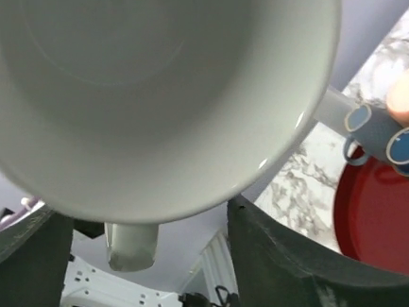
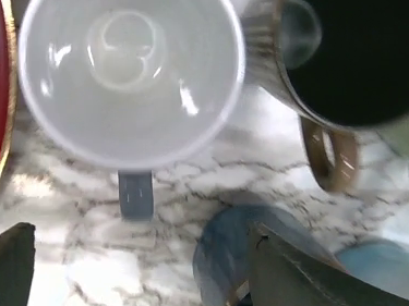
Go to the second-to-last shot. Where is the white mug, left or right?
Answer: Left
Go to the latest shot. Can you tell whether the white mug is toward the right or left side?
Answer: Left
